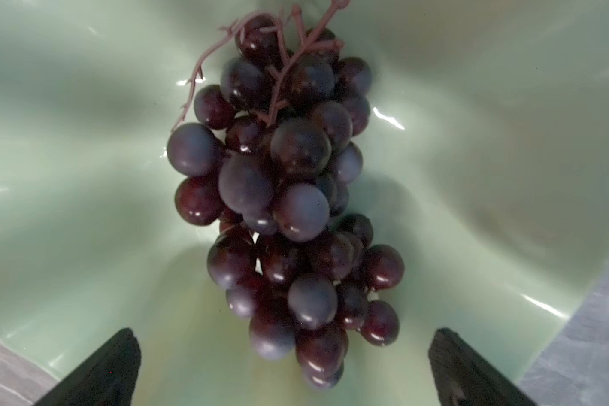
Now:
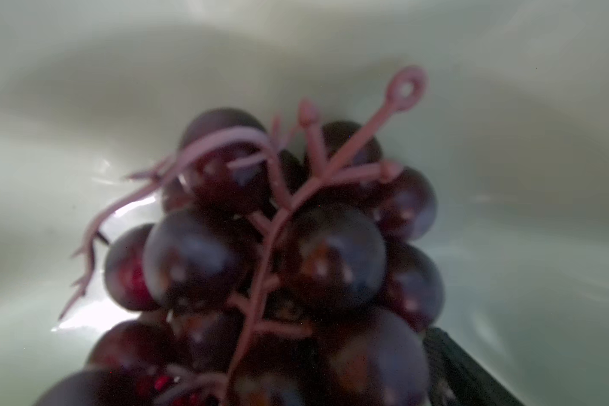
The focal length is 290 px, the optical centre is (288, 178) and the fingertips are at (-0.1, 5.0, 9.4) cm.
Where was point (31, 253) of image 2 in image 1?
[145, 115]
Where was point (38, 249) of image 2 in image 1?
[149, 113]
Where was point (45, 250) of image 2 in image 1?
[153, 115]
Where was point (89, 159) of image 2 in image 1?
[174, 58]
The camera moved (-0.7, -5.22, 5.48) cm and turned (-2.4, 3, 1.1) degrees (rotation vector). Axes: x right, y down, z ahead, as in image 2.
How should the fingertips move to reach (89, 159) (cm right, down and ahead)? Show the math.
Match in image 1: (174, 58)
Lens distortion: small, but non-square pixels can throw off triangulation
Depth ≈ 8.1 cm
Right of the camera = (x − centre x) × depth / focal length = (89 − 288) × 8.1 / 290 = -5.6 cm
Down from the camera = (y − centre y) × depth / focal length = (159 − 178) × 8.1 / 290 = -0.5 cm
From the fingertips = (right, down, depth) − fingertips = (-5.6, -0.5, 8.1) − (-0.1, 5.0, 9.4) = (-5.5, -5.5, -1.3) cm
Would the fingertips close on that exact spot? no
